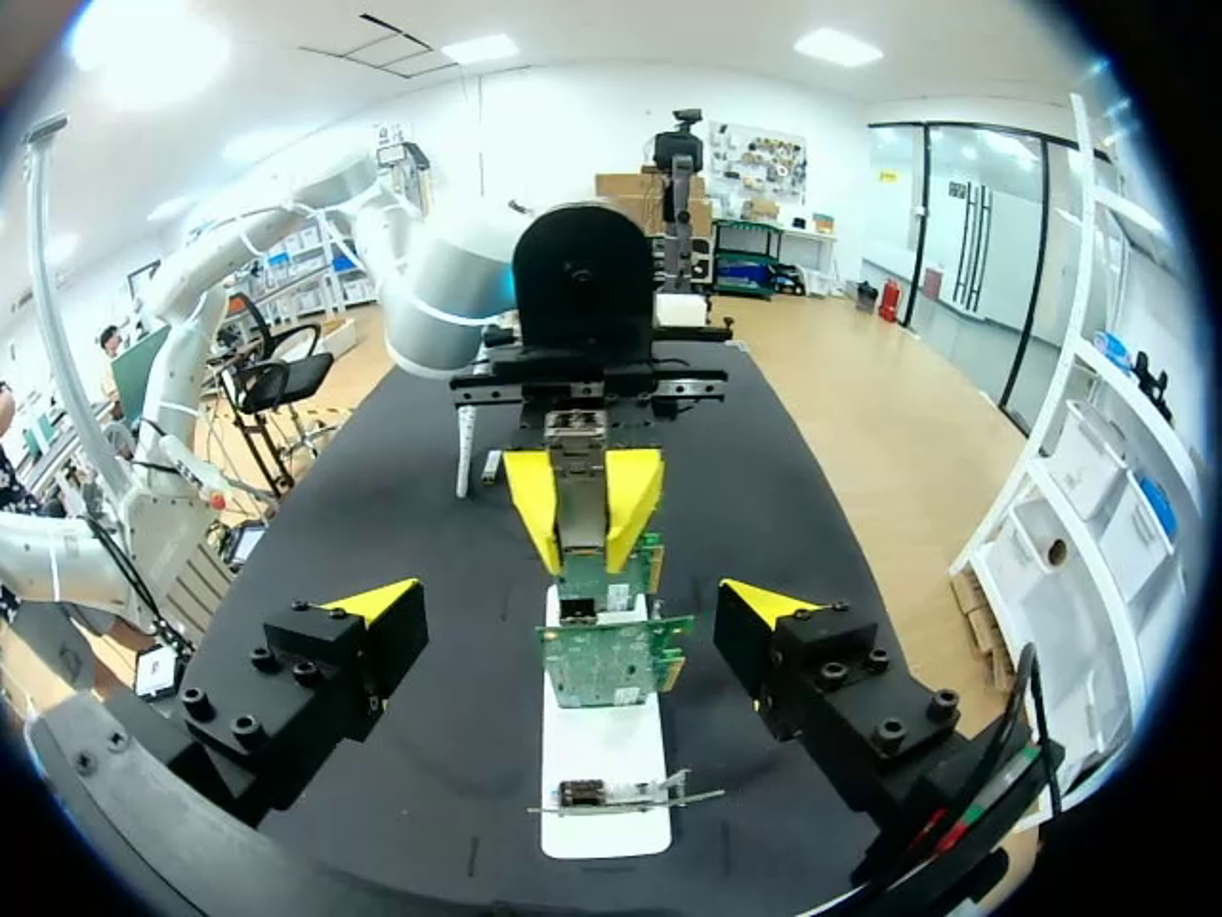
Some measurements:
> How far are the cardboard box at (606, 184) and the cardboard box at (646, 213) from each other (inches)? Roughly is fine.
17
